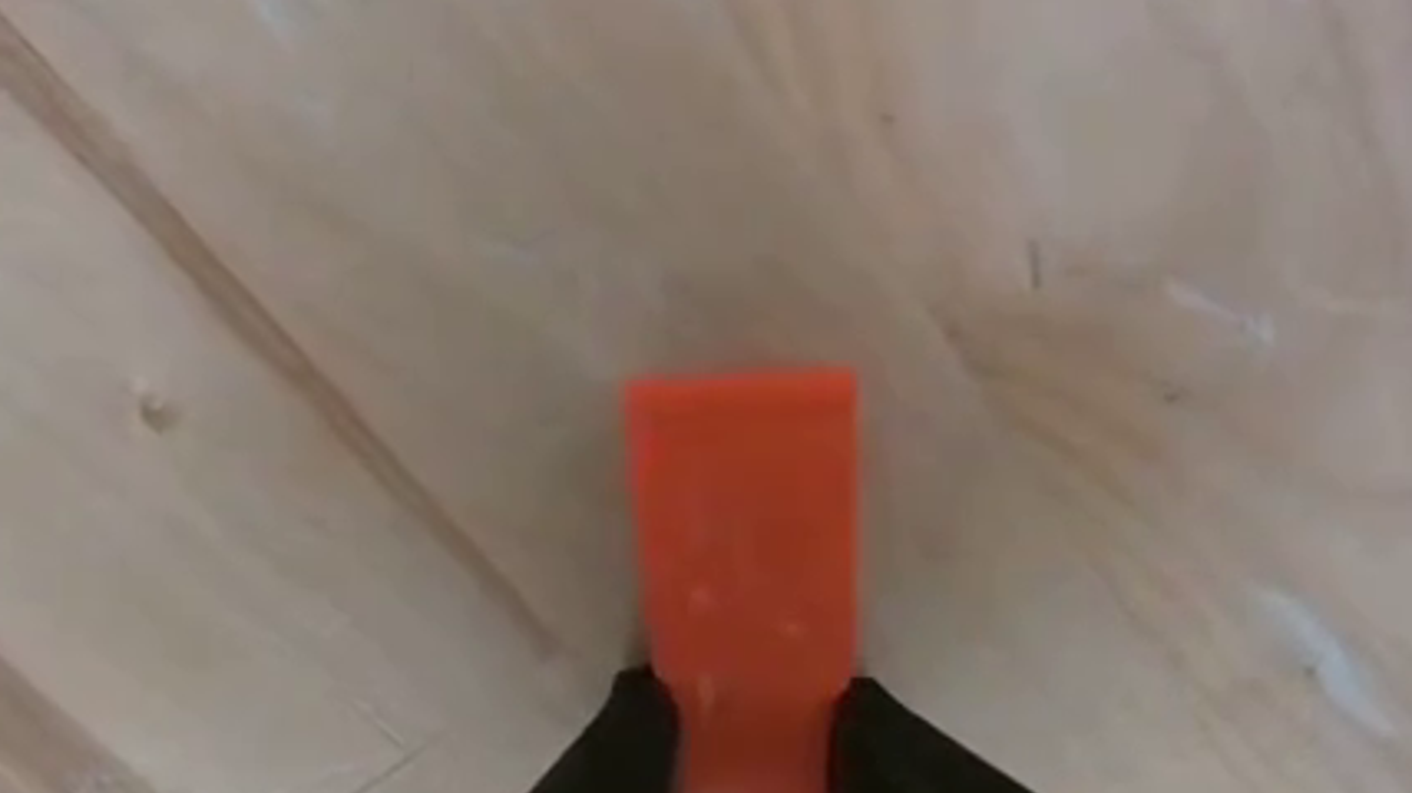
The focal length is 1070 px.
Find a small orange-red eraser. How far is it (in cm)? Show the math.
Position in the image: (745, 437)
Edges: (643, 599), (854, 599)
Size in pixels = 854 - 643 = 211 px
Physical size ≈ 1.8 cm
Depth = focal length · physical size / size in pixels = 1070 · 1.8 / 211 = 9.1 cm
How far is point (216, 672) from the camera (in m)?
0.098
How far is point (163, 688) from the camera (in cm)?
9.9
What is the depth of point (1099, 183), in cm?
7.9
